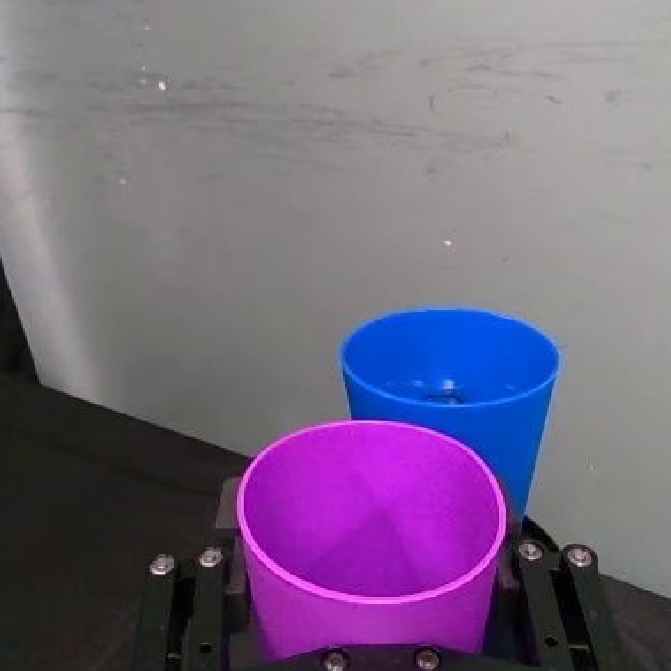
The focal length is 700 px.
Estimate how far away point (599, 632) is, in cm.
11.9
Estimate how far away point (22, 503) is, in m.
0.42
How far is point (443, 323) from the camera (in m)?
0.23
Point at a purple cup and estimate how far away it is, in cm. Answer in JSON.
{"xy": [369, 546], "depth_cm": 15.9}
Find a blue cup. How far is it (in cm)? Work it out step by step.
Position in the image: (457, 379)
Endpoints: (366, 324), (542, 433)
Size in pixels = sqrt((542 - 366)**2 + (433 - 324)**2) = 207 px
True size ~ 6.2 cm
Distance from the camera = focal length * true size / size in pixels = 700 * 6.2 / 207 = 21.0 cm
